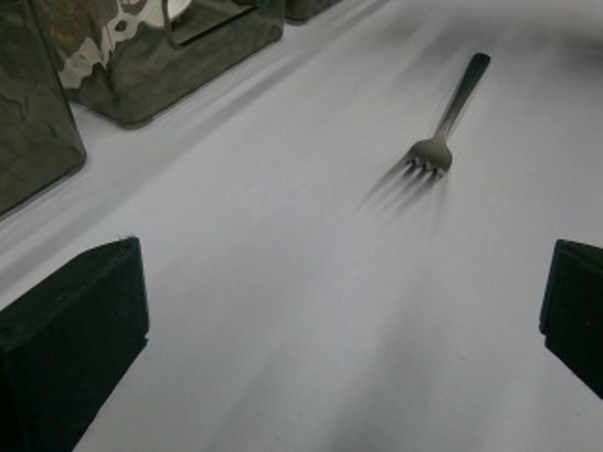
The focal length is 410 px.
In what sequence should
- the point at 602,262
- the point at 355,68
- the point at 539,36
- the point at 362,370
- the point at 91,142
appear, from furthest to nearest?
the point at 539,36, the point at 355,68, the point at 91,142, the point at 362,370, the point at 602,262

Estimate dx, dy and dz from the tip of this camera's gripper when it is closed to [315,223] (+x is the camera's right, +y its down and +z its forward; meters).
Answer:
(-0.005, -0.009, 0.075)

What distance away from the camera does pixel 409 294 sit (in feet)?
0.55

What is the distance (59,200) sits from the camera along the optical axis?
0.602 feet

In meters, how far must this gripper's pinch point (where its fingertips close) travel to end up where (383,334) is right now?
0.06

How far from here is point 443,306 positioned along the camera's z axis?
0.539ft

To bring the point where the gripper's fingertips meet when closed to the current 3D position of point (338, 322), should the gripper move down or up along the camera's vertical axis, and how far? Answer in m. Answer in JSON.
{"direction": "down", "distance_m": 0.029}

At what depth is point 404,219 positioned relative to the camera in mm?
193

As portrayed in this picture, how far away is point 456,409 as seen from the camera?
0.14 metres

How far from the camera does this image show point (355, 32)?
32.0cm

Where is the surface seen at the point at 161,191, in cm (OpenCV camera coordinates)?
(-6.6, -1.6, 19.3)

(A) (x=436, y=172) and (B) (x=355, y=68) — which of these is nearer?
(A) (x=436, y=172)

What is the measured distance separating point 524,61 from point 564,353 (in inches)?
11.97

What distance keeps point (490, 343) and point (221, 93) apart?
7.79 inches

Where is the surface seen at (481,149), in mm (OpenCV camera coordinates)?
(104, -44, 234)

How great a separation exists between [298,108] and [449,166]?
0.09 meters

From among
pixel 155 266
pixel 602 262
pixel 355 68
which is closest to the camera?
pixel 602 262

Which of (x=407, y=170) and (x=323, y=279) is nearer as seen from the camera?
(x=323, y=279)

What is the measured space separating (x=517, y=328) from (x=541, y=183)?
9.8cm

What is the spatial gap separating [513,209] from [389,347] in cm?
10.6

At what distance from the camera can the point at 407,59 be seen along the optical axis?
300 mm

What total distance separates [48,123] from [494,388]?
201mm

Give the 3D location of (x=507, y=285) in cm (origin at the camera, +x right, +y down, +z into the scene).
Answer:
(8.8, 2.5, 17.3)

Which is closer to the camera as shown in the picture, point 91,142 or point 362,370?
point 362,370

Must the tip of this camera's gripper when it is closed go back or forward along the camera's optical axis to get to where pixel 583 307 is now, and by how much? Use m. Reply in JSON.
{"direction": "back", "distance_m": 0.036}

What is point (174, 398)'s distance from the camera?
0.13 m

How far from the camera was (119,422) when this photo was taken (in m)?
0.13
